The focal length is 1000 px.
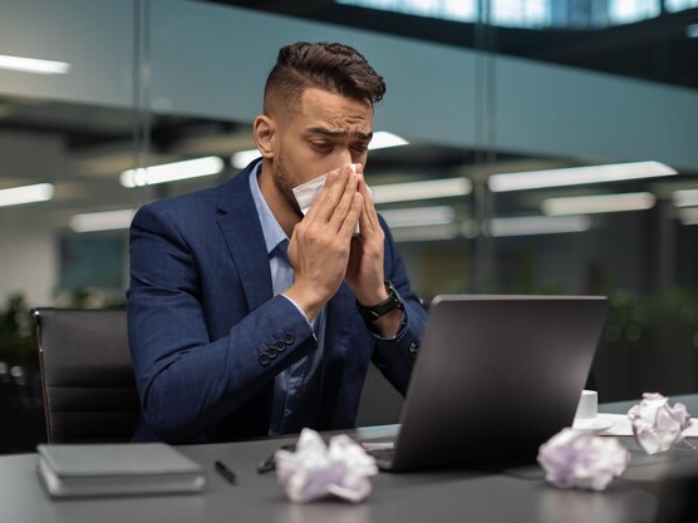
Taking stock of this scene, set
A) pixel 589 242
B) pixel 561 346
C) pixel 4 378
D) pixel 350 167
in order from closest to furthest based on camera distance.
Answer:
pixel 561 346, pixel 350 167, pixel 4 378, pixel 589 242

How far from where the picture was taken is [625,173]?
514cm

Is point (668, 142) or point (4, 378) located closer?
point (4, 378)

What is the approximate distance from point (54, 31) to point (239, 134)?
2.63 ft

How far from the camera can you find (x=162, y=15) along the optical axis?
151 inches

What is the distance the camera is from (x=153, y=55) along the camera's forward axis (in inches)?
150

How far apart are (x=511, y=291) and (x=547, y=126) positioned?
2.72 ft

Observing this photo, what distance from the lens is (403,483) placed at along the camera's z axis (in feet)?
4.21

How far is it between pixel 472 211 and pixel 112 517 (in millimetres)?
3761

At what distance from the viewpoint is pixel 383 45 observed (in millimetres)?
4417

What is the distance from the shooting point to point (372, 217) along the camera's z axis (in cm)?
194

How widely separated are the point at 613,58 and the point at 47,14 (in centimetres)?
285

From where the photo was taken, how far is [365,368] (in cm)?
210

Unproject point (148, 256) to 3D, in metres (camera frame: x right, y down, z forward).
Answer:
(-0.38, -0.01, 1.92)

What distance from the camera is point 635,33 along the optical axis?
516 centimetres

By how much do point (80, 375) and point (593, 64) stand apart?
367 cm

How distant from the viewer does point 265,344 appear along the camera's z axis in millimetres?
1641

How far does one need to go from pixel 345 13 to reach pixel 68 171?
1.41m

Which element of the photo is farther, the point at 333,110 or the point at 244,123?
the point at 244,123

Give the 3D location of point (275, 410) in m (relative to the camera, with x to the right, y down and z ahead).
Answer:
(-0.15, 0.30, 2.00)

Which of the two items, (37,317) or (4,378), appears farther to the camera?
(4,378)

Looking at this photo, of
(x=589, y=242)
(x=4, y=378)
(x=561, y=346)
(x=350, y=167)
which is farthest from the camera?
(x=589, y=242)

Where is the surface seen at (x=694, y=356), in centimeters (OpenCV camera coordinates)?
(192, 53, 553)
